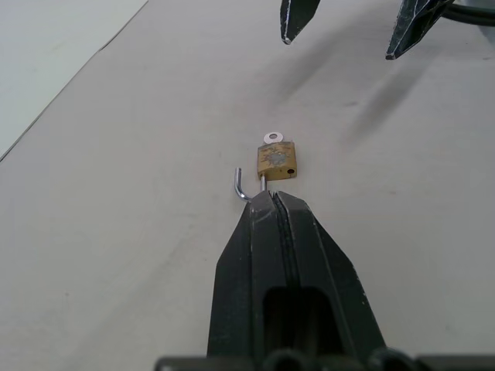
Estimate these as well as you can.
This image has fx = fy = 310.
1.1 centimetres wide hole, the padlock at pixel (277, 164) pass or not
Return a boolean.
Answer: false
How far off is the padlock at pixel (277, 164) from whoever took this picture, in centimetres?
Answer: 17.1 centimetres
